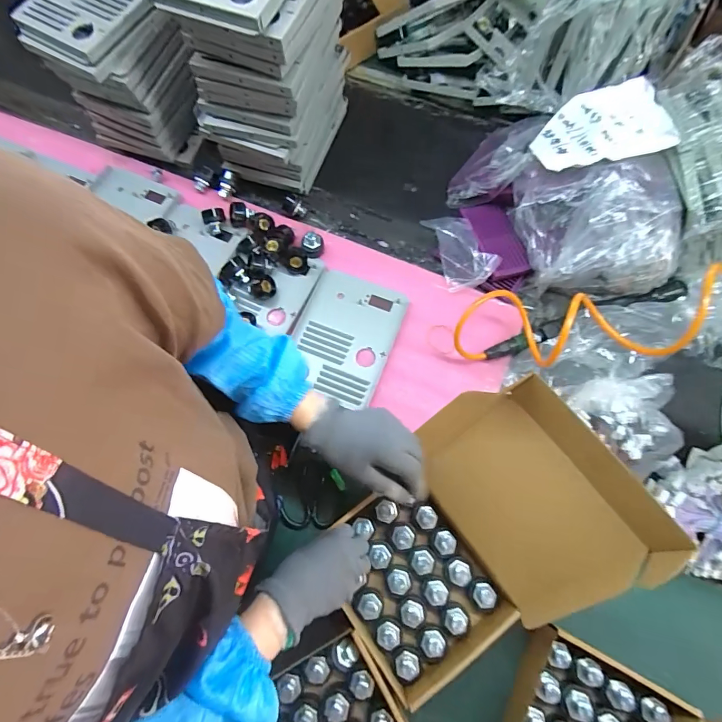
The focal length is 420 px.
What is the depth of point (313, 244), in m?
0.68
